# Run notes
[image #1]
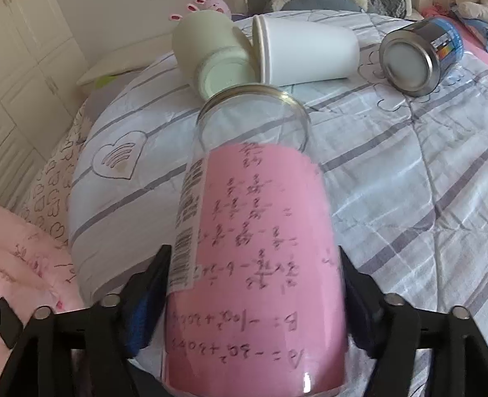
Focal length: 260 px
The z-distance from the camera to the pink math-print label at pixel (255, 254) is 0.07 m.
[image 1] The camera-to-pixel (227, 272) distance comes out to 0.07 m.
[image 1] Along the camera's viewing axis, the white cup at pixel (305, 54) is 0.18 m out.
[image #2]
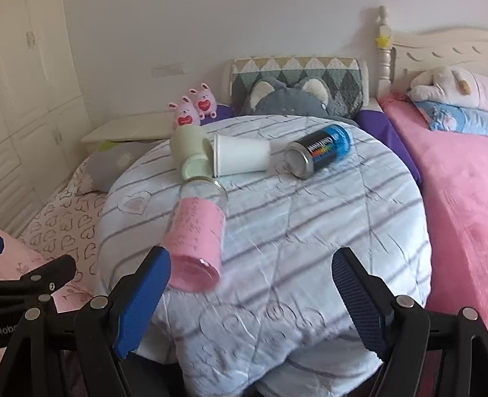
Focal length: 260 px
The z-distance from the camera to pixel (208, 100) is 1.10 m.
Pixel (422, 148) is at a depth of 0.73 m.
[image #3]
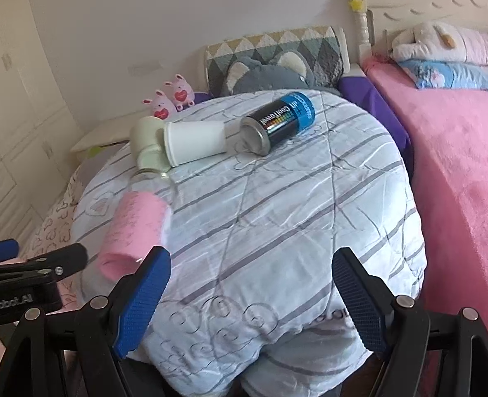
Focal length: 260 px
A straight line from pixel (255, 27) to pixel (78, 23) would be 1.30 m long.
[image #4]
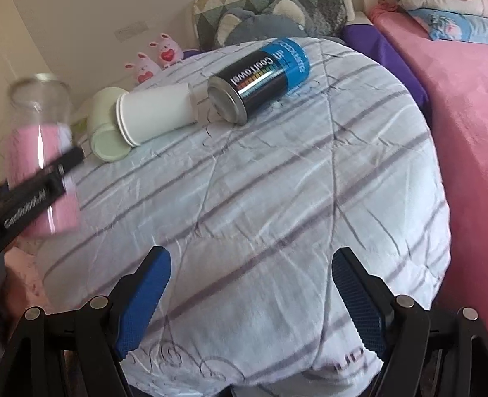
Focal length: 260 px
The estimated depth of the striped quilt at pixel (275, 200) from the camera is 0.19 m.
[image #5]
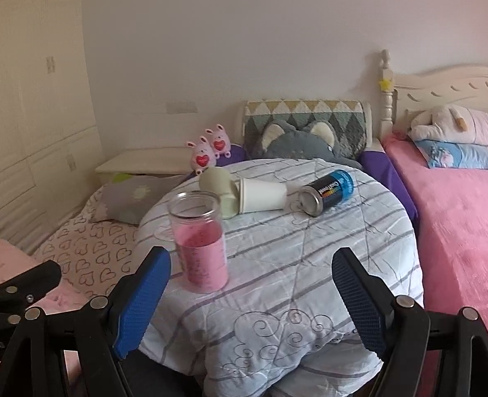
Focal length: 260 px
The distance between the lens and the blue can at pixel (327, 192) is 0.46 m.
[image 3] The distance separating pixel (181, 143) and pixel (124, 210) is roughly 0.16 m.
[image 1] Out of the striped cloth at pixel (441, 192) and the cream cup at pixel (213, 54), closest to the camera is the striped cloth.
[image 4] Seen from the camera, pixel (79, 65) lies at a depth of 1.42 m.
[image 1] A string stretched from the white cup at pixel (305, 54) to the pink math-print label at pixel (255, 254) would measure 0.18 m.
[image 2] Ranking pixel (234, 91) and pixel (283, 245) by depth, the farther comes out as pixel (234, 91).
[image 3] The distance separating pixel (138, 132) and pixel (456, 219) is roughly 0.63 m.
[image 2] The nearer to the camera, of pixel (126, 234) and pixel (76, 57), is pixel (126, 234).
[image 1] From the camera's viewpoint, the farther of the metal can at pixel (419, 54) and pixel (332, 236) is the metal can at pixel (419, 54).
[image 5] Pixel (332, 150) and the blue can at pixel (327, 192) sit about 0.79 m from each other.
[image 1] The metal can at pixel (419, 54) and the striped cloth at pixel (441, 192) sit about 0.12 m from each other.
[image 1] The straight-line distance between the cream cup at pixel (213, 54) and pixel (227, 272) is 0.18 m.
